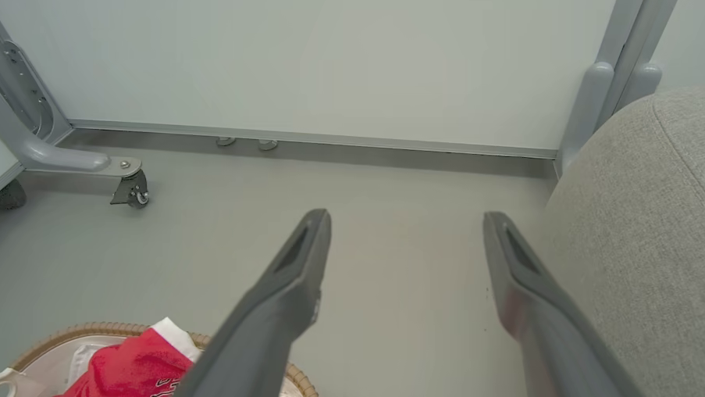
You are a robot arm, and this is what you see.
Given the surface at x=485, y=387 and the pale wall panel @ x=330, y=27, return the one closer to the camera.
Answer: The surface at x=485, y=387 is closer.
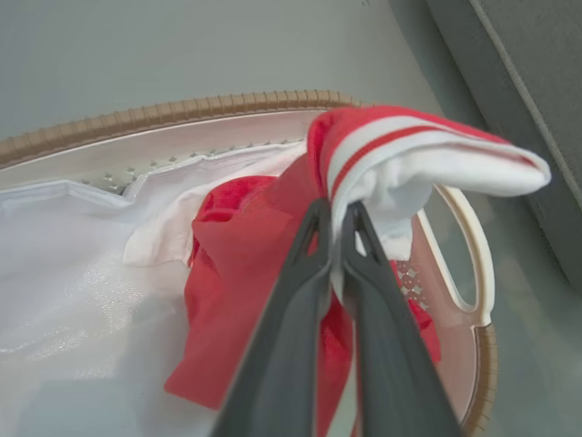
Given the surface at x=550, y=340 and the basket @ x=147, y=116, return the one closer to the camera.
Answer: The basket @ x=147, y=116 is closer.
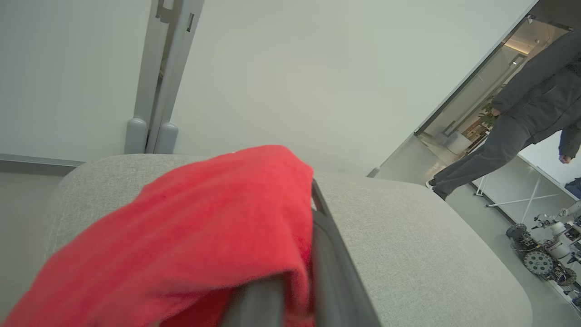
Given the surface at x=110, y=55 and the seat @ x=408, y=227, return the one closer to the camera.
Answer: The surface at x=110, y=55 is closer.
